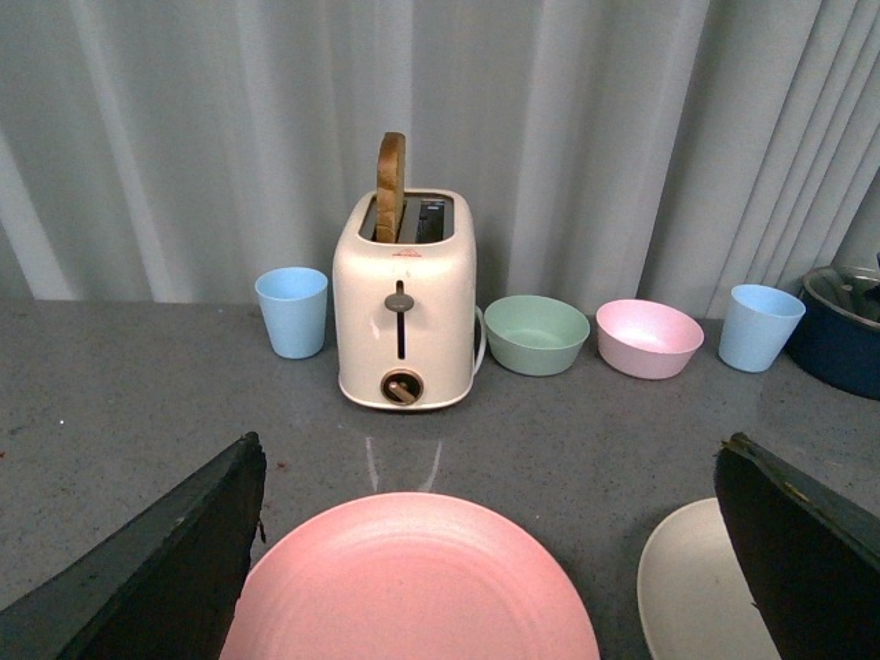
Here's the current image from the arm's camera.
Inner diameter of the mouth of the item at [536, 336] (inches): 4.7 inches
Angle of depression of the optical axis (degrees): 30 degrees
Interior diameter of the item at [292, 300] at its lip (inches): 2.8 inches
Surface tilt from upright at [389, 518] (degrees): 44 degrees
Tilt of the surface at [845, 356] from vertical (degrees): 5 degrees
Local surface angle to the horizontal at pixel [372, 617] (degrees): 2 degrees
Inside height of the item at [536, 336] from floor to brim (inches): 1.5 inches
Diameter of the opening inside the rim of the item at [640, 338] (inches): 4.3 inches
